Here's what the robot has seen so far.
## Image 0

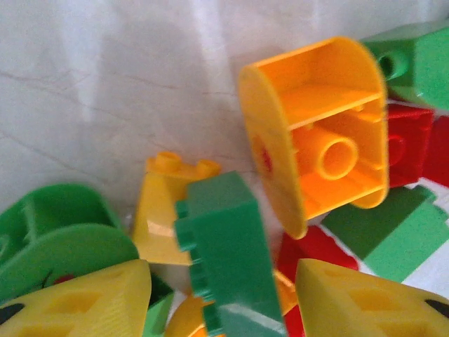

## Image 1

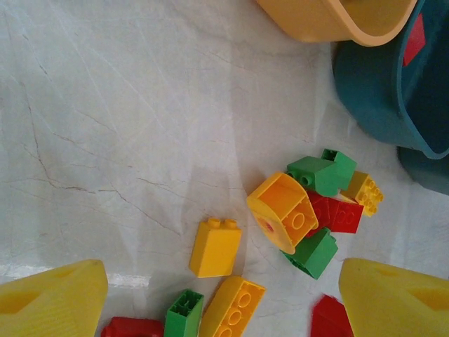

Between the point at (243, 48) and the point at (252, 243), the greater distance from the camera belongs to the point at (252, 243).
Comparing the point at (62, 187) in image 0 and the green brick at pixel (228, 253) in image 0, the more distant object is the point at (62, 187) in image 0.
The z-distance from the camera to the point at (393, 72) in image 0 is 92 mm.
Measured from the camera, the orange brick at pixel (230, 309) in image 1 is 222 mm away.
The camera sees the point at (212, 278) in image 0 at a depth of 76 mm.
